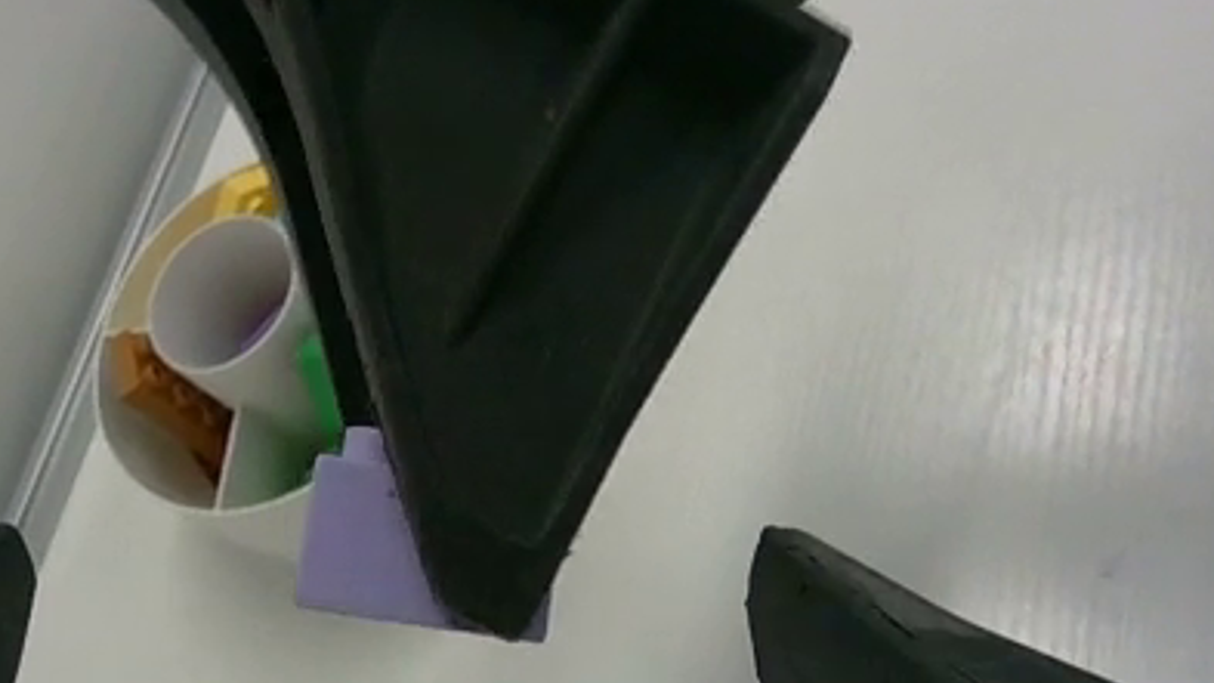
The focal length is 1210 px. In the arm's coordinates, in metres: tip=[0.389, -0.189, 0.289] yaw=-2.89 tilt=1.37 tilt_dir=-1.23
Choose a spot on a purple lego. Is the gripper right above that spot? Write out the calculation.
Purple lego: at (362, 560)
Where the gripper would land: (382, 557)
Error right in the image ≈ -0.003 m
Error up in the image ≈ 0.000 m
Image right, in the arm's axes = (cos(yaw), sin(yaw)) = (cos(-2.89), sin(-2.89)) = (-0.969, -0.249)
Image up, in the arm's axes = (-sin(yaw), cos(yaw)) = (0.249, -0.969)
Move = error right × image right + error up × image up = -0.003 × (-0.969, -0.249) + 0.000 × (0.249, -0.969) = (0.003, 0.001) m
Goal = tip + move = (0.389, -0.189) + (0.003, 0.001) = (0.392, -0.188) m
Distance to move = √(0.003² + 0.001²) = 0.003 m
Lined up (within 0.02 m)? 0.003 < 0.02, so yes
